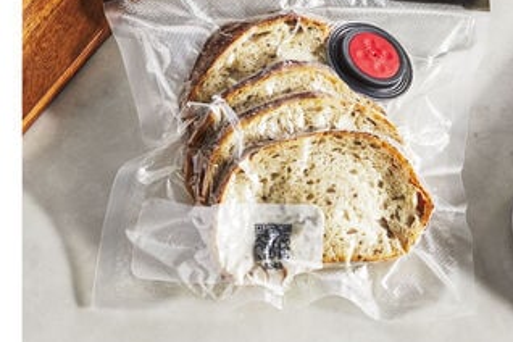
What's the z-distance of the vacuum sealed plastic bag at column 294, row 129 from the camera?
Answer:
93.8 cm
